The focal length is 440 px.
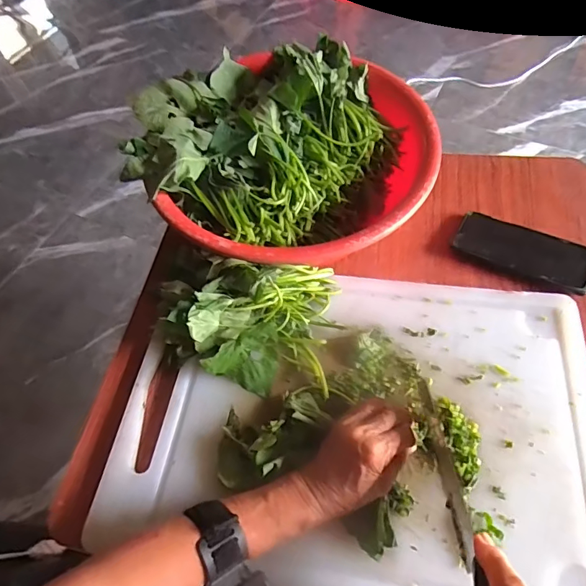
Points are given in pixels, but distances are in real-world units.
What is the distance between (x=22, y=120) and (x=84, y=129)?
19.1 cm

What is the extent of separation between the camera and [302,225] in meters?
0.537

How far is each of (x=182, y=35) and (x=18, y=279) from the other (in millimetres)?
1215

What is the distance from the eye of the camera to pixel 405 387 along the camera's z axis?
1.550ft

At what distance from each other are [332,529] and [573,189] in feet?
1.753

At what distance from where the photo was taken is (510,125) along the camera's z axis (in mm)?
1371

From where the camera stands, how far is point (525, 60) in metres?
1.505

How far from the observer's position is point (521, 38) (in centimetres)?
156.0

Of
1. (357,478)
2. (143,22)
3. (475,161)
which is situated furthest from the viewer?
(143,22)

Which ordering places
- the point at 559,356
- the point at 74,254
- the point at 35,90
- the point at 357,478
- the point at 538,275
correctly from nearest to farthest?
the point at 357,478, the point at 559,356, the point at 538,275, the point at 74,254, the point at 35,90

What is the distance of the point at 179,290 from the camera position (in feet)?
1.640

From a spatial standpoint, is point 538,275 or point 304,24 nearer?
point 538,275

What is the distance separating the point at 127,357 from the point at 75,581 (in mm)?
262

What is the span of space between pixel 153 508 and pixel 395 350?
0.975 ft

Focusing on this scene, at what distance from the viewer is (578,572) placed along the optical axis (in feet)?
1.266

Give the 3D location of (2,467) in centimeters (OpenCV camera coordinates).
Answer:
(-60.1, 36.1, 91.2)

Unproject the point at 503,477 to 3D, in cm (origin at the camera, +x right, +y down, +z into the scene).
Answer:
(20.2, 17.8, 42.4)

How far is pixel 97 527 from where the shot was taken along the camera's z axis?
416 mm

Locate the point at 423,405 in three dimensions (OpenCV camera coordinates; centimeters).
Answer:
(13.6, 11.7, 46.0)

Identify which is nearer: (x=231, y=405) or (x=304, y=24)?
(x=231, y=405)

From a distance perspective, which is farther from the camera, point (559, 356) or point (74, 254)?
point (74, 254)

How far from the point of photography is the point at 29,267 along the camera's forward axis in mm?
1109

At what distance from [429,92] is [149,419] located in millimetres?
1376
